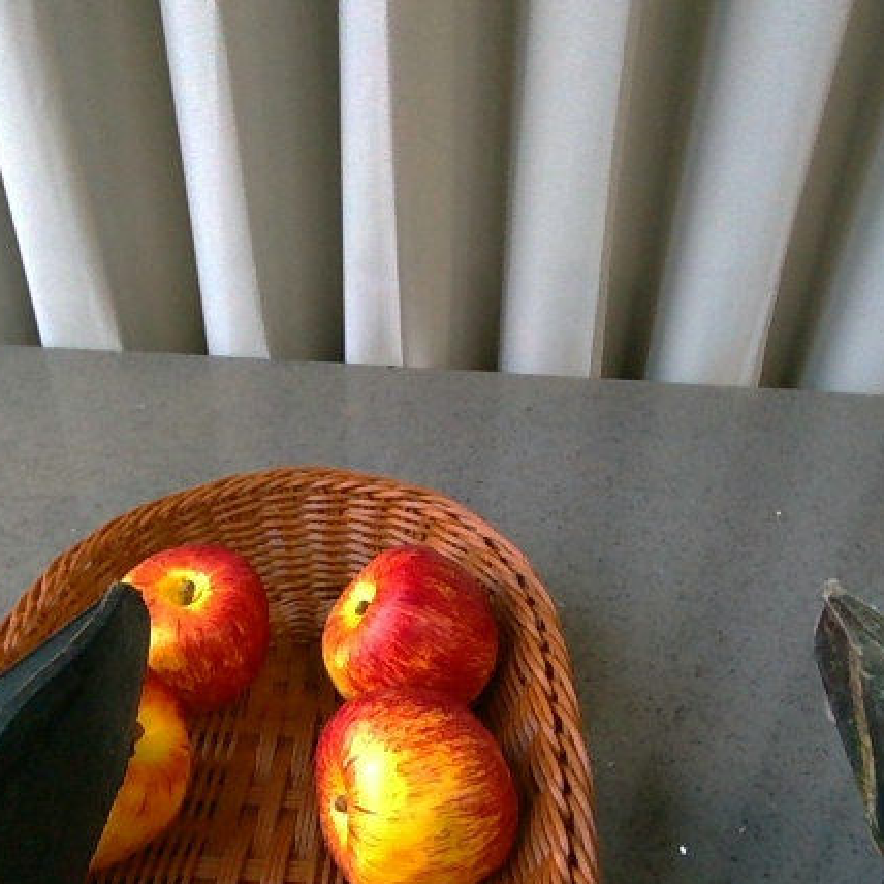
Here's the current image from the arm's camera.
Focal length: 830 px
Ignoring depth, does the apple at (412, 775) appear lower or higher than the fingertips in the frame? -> lower
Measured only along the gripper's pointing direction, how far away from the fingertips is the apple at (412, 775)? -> about 98 millimeters
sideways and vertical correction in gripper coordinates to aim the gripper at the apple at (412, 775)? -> left: 4 millimeters, down: 157 millimeters
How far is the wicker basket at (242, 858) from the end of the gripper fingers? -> about 260 millimeters
